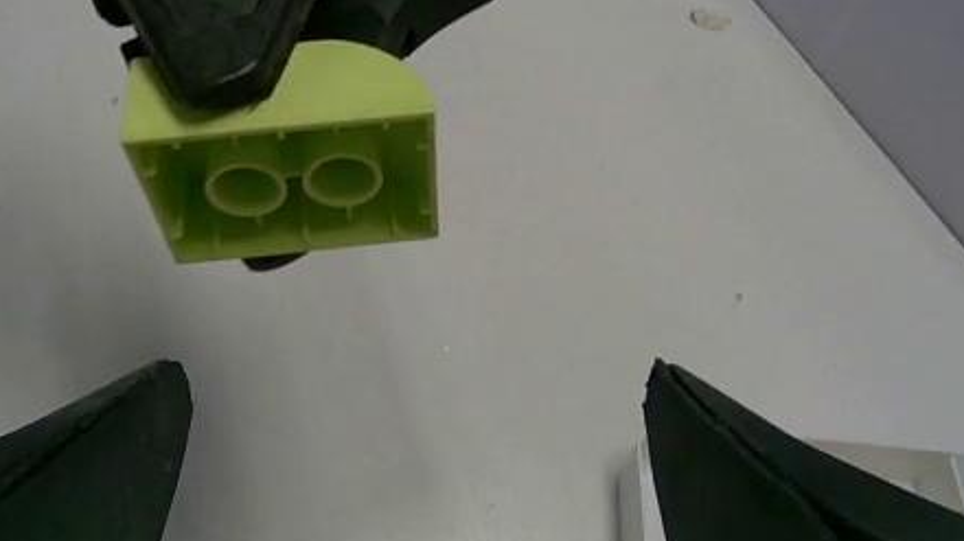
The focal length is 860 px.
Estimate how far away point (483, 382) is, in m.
0.456
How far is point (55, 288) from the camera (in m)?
0.465
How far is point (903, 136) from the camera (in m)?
0.576
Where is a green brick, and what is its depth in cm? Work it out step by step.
Pixel: (323, 167)
Endpoints: (132, 165), (433, 134)
Size in the image = √((433 - 132)² + (165 - 134)²) = 303 px
Physical size ≈ 4.7 cm
Distance = focal length · physical size / size in the image = 860 · 4.7 / 303 = 13.3 cm
